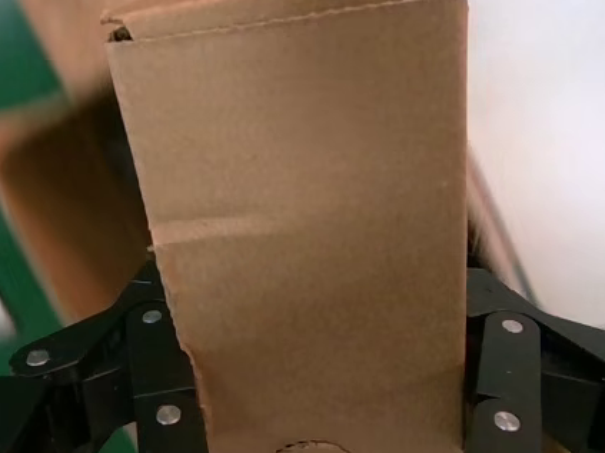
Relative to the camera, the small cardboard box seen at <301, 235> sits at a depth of 104 millimeters.
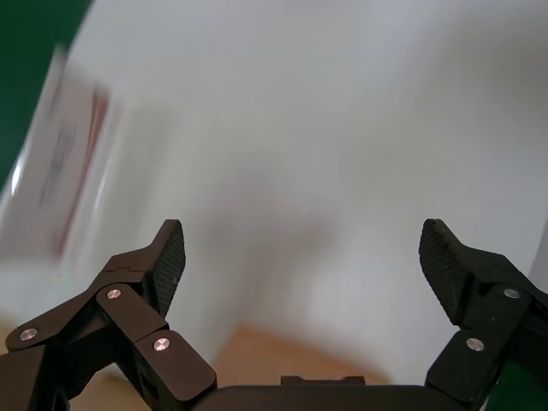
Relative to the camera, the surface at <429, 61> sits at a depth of 393 millimeters.
